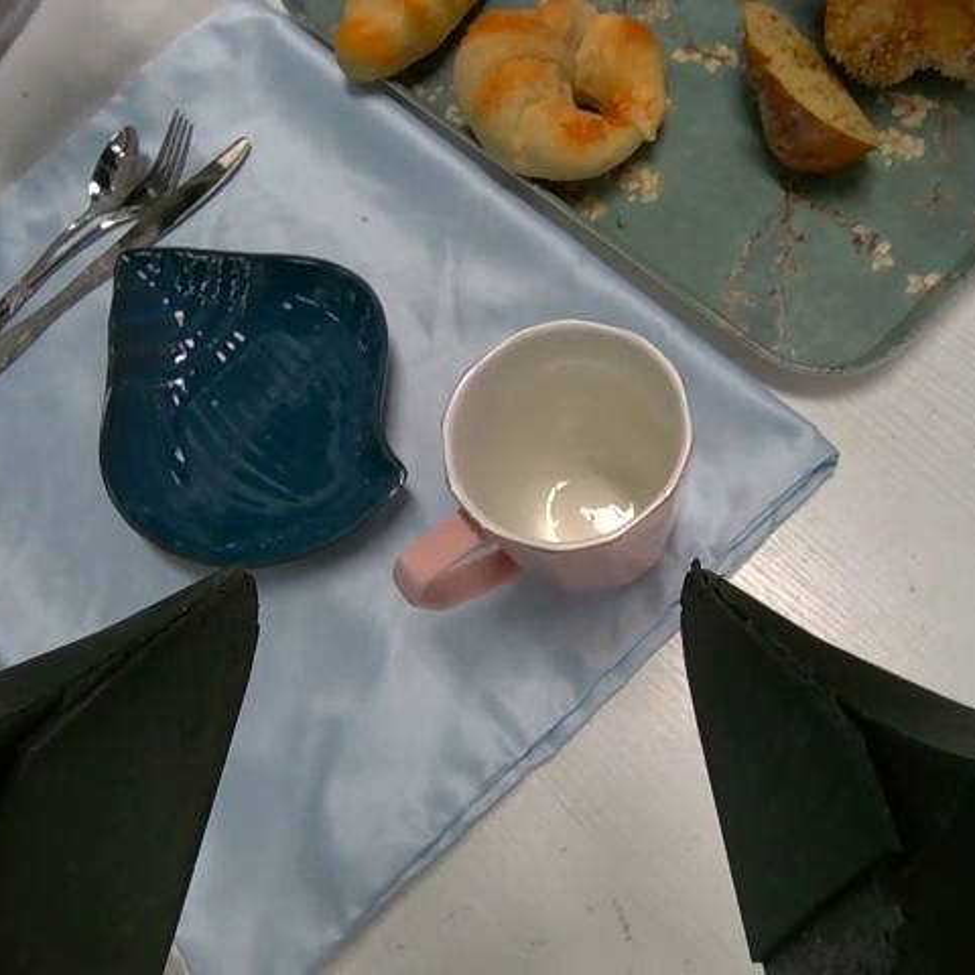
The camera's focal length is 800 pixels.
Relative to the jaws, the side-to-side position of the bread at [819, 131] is 14.7 cm to the right.
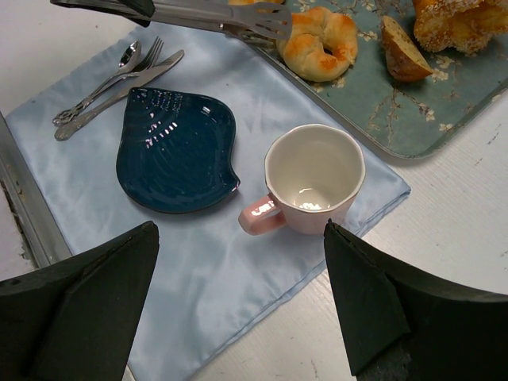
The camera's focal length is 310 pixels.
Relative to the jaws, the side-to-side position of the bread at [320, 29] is 9.1 cm to the right.
